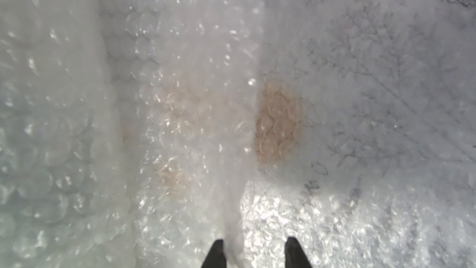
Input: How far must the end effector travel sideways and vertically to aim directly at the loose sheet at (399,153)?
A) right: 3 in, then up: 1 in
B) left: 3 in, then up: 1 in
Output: A
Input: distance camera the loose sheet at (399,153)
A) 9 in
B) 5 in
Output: B
